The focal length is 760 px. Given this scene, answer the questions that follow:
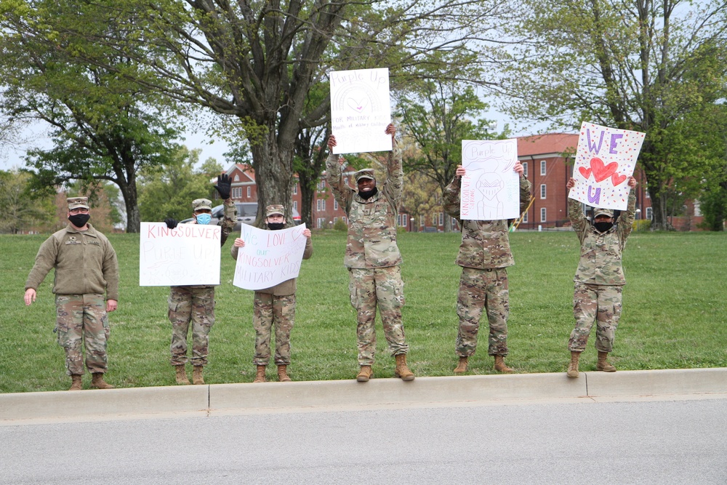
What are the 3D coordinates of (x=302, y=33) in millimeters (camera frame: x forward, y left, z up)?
(31656, 2539, 8757)

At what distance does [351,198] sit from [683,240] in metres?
19.8

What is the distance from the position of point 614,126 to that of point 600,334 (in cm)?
2986

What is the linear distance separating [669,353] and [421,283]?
245 inches

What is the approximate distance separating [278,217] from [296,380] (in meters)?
1.76

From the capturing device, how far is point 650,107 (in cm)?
3484

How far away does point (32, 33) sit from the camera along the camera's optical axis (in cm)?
2239

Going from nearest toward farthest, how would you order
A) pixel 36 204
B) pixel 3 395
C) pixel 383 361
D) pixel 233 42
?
pixel 3 395
pixel 383 361
pixel 233 42
pixel 36 204

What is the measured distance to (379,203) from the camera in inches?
310

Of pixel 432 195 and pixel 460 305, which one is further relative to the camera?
pixel 432 195

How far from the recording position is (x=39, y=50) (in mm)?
25938

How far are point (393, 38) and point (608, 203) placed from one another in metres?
15.5

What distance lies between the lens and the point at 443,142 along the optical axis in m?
53.9

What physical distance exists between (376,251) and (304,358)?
6.70 feet

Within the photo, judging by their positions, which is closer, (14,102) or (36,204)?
(14,102)

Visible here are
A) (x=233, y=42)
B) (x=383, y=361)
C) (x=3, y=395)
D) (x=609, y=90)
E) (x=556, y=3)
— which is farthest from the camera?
(x=609, y=90)

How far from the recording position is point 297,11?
23359mm

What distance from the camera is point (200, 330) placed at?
7.93 metres

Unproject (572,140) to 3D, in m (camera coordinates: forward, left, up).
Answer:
(74.19, -20.49, 9.98)

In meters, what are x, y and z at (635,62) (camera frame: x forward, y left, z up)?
(35.62, -12.81, 8.45)

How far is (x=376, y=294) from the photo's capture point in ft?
25.7

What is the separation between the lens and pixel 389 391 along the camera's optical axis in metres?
7.73

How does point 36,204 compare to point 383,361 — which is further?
point 36,204
